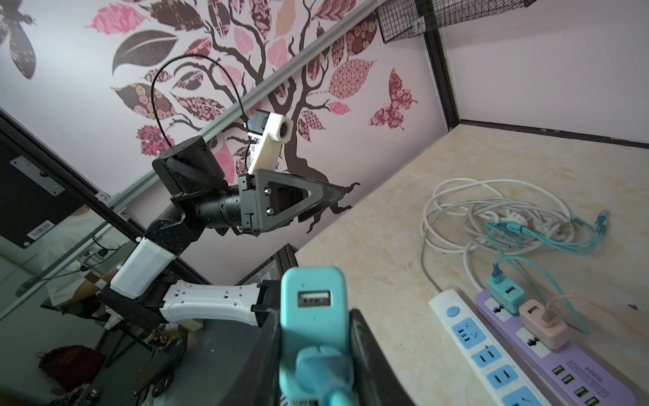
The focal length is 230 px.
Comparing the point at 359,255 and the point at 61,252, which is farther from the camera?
the point at 61,252

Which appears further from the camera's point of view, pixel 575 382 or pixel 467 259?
pixel 467 259

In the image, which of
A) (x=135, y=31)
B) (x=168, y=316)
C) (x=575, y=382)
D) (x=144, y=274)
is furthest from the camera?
(x=135, y=31)

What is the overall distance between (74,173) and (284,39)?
2.029ft

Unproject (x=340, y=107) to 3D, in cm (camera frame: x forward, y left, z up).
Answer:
(71.3, -7.8, 25.1)

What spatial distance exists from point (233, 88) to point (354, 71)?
1.165ft

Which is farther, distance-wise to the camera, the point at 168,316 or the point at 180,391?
the point at 180,391

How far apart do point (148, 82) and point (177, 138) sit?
0.133m

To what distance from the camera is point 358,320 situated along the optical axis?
0.085 meters

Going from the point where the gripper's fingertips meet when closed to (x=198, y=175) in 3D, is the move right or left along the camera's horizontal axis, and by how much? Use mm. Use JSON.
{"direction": "left", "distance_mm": 148}

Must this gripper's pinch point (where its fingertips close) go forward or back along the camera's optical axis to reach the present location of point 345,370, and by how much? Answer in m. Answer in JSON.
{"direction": "back", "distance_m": 0.023}

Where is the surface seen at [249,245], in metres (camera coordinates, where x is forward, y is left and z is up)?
(0.791, 0.227, -0.172)

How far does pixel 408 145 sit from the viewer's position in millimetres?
833

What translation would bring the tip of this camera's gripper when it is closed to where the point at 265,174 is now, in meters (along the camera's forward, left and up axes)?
(0.158, 0.054, 0.070)

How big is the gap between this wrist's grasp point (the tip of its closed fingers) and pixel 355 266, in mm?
522

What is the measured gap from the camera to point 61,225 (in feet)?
2.206

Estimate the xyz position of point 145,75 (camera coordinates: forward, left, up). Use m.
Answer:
(0.548, 0.408, 0.263)

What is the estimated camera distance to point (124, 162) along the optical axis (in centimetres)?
59.5

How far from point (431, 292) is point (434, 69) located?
66.1 centimetres

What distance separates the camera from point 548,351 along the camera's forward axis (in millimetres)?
290

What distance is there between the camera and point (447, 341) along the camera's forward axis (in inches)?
14.85

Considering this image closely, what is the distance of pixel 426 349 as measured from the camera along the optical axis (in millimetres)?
385

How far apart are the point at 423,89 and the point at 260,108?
1.798ft

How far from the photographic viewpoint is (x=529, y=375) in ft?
0.997

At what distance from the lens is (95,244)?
0.720 m

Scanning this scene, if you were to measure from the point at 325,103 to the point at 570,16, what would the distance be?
0.539 meters

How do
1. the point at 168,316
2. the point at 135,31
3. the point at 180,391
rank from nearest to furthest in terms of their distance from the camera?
the point at 168,316
the point at 135,31
the point at 180,391
